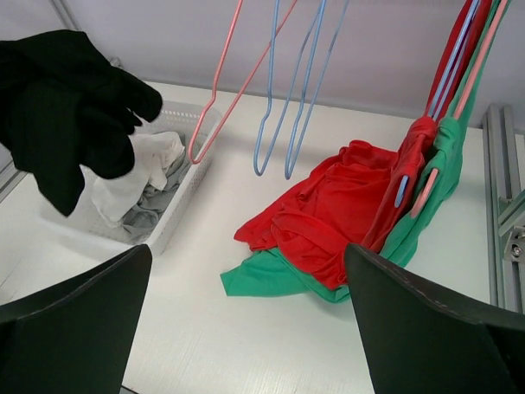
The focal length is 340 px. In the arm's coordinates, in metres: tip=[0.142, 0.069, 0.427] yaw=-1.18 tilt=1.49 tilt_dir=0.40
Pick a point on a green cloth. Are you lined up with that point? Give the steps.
Green cloth: at (266, 274)
Going straight down, the gripper lands at: (285, 387)
Offset right in the picture ≈ -0.020 m
Offset up in the picture ≈ 0.168 m
Picture right, in the arm's axes = (cos(yaw), sin(yaw)) = (cos(-1.18), sin(-1.18)) = (0.381, -0.925)
Picture up, in the arm's axes = (-sin(yaw), cos(yaw)) = (0.925, 0.381)
Move = offset right × picture right + offset up × picture up = -0.020 × (0.381, -0.925) + 0.168 × (0.925, 0.381) = (0.148, 0.083) m
Goal = tip + move = (0.142, 0.069) + (0.148, 0.083) = (0.290, 0.152) m
Length of the move = √(0.148² + 0.083²) = 0.170 m
Lined up (within 0.02 m)? 0.170 ≥ 0.02, so no
